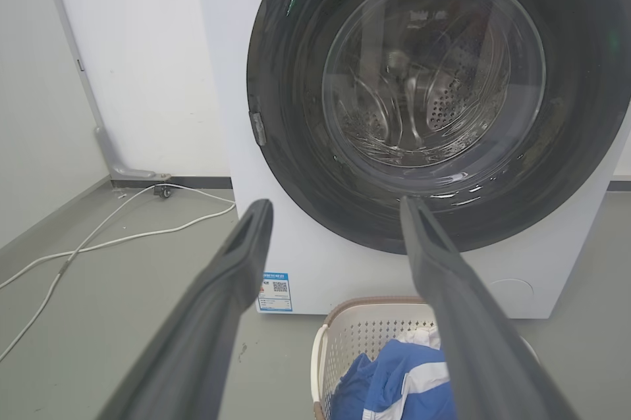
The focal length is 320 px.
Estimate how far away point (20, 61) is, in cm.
81.9
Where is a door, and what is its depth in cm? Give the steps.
Position in the image: (591, 88)
Edge pixels: (249, 105), (628, 105)
Span in pixels = 628 - 249 = 379 px
True span ~ 49.3 cm
Distance = focal length * true span / span in pixels = 320 * 49.3 / 379 = 41.6 cm
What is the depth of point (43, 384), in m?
0.573
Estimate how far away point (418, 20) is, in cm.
42.9
